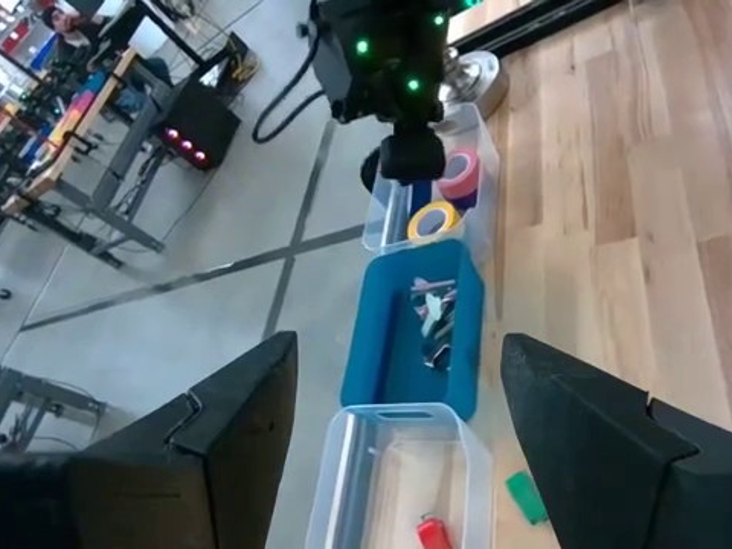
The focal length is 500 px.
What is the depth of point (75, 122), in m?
3.174
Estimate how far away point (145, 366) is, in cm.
281.5
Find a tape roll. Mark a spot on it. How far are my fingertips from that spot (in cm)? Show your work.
Where the fingertips would meet: pixel (406, 365), depth ~ 11.0 cm
Tape roll: pixel (436, 215), depth ~ 58.3 cm
Forward = object depth - fingertip depth = 58.3 - 11.0 = 47.3 cm
Right of the fingertips ~ 8.0 cm
Down from the fingertips ~ -9.3 cm
Total distance = sqrt(forward**2 + right**2 + down**2) = sqrt(47.3**2 + 8.0**2 + (-9.3)**2) = 48.9 cm
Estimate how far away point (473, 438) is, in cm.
43.8
